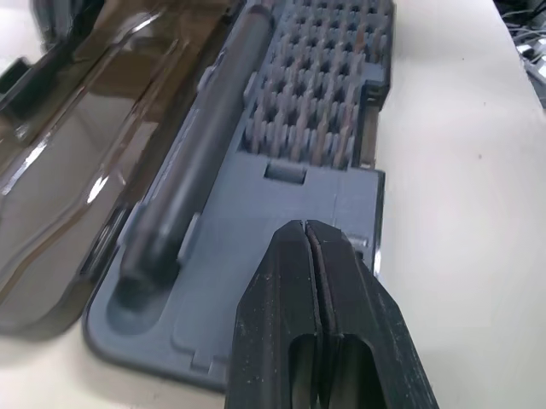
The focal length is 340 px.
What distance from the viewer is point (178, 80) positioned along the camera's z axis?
0.493ft

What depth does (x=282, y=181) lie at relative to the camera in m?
0.115

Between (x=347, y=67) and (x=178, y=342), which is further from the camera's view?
(x=347, y=67)

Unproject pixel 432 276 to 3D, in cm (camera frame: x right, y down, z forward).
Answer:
(5.1, 2.3, 10.8)

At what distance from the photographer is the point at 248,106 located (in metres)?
0.131

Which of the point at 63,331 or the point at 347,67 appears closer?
the point at 63,331

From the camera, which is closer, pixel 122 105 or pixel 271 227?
pixel 271 227

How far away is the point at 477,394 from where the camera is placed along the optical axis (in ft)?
0.296

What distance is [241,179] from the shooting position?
11.4 cm

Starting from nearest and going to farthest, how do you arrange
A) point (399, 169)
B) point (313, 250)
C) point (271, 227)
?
point (313, 250)
point (271, 227)
point (399, 169)

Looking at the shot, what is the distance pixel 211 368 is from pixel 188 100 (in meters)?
0.108

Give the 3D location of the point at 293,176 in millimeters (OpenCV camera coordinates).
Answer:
(7, -10, 117)

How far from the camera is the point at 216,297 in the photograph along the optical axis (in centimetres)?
9.1

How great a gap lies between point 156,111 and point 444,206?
11.9 centimetres

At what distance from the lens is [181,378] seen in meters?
0.082

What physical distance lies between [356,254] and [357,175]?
0.048 metres

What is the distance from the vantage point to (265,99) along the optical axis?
0.131 meters

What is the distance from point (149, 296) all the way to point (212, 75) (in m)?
0.085

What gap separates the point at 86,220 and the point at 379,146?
0.112 m

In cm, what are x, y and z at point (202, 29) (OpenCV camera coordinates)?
(-3.6, -8.9, 16.9)

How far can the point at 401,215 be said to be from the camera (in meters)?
0.119

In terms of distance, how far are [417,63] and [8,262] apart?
188 millimetres

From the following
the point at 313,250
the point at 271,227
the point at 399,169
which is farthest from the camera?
the point at 399,169
